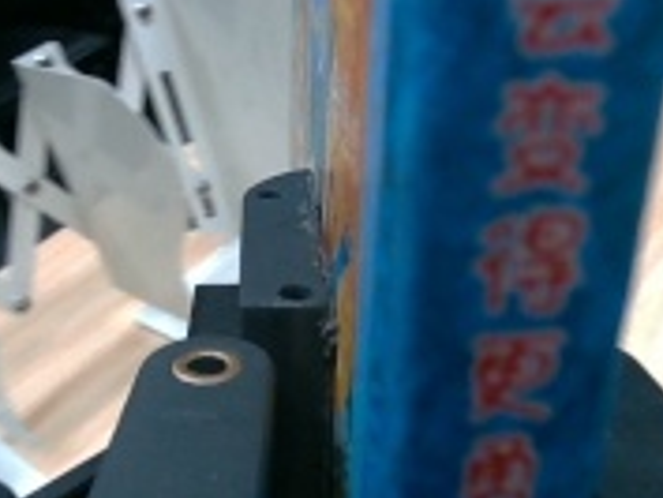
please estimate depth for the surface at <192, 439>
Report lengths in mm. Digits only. 67
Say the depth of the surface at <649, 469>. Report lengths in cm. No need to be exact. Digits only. 7
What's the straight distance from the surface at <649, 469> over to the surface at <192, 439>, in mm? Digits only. 37
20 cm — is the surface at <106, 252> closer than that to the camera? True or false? false
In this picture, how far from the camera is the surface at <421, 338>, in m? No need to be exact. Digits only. 0.05
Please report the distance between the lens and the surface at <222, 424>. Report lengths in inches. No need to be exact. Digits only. 3
